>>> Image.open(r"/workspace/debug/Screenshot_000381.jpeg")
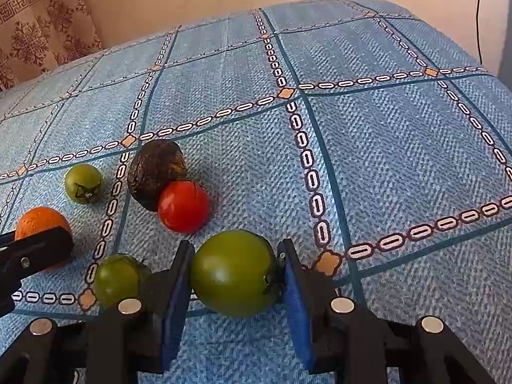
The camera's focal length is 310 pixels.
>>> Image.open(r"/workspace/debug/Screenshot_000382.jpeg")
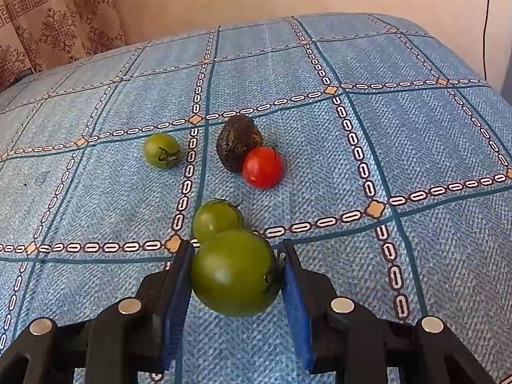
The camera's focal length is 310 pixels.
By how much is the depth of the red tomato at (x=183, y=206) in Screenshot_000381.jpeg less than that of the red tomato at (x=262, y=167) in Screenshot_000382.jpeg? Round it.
5 cm.

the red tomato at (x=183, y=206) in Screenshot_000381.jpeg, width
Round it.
3 cm.

